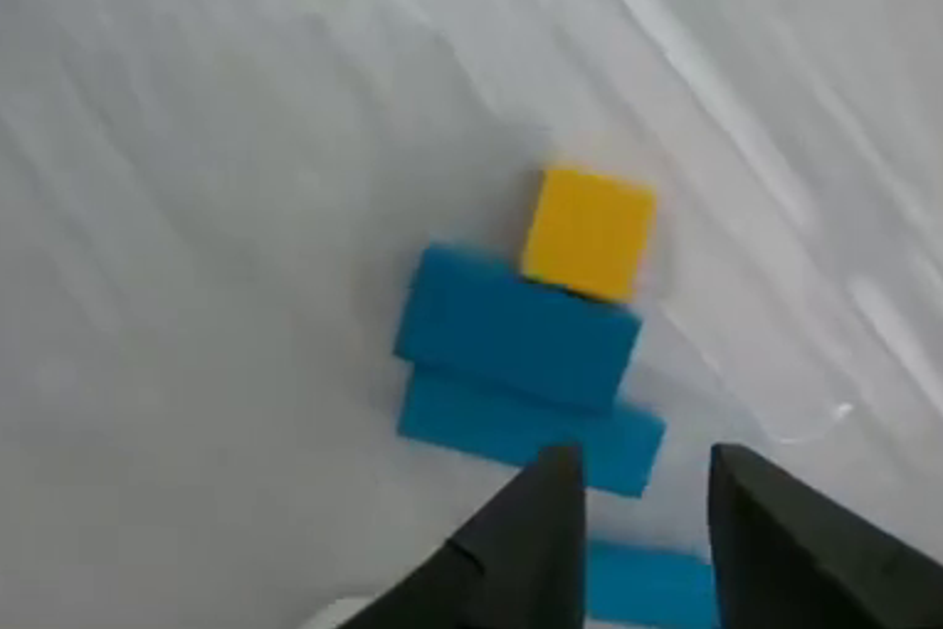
Determine whether the yellow block is wider than 2 cm. yes
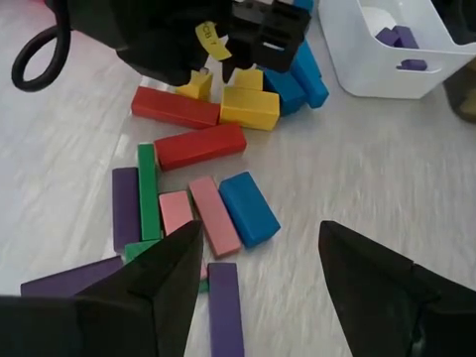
Determine whether the blue block is wider than 1.7 cm. yes
